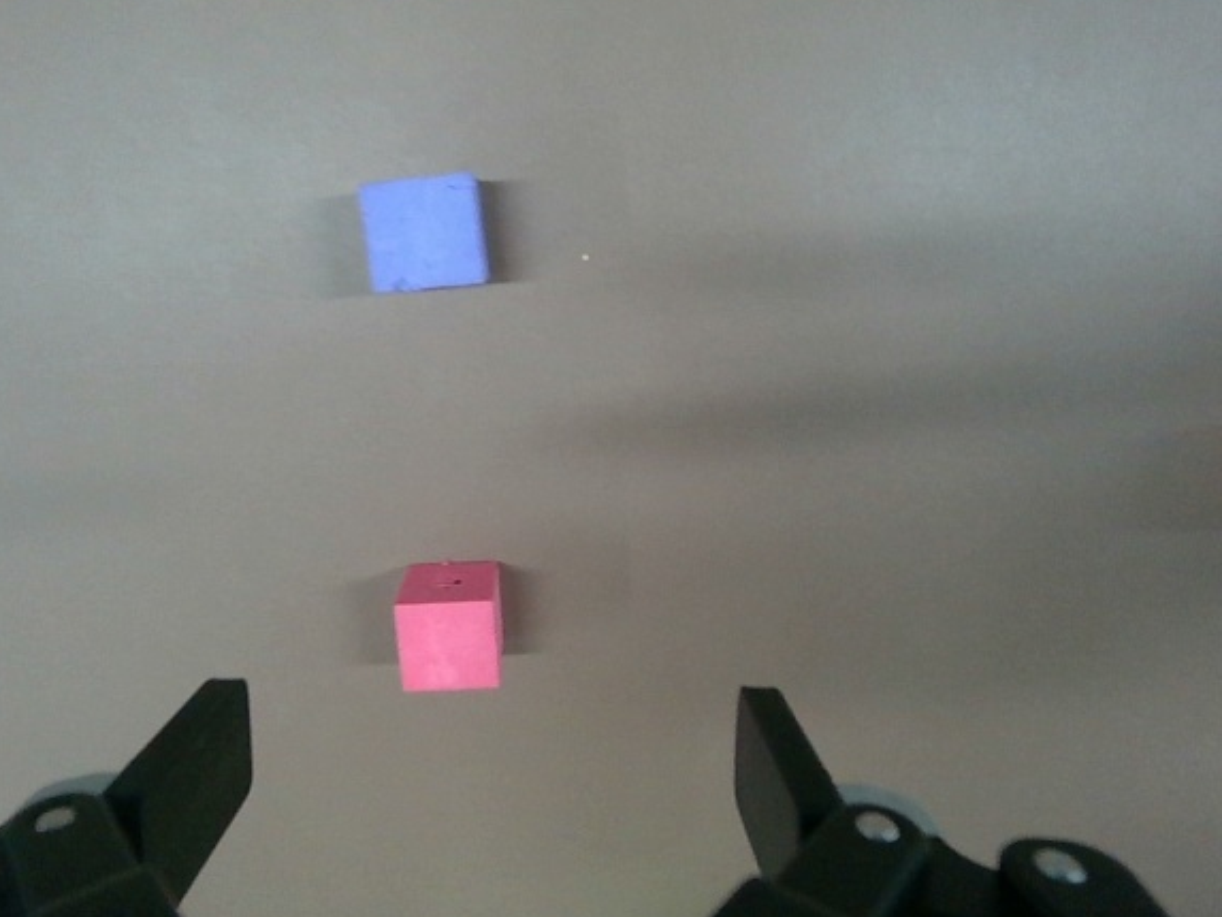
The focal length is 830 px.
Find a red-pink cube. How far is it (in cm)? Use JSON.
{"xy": [448, 628], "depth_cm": 50.2}
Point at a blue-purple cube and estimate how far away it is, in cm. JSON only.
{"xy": [423, 233], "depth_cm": 44.5}
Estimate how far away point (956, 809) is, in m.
0.600
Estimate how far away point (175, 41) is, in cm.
47.4
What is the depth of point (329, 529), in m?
0.543
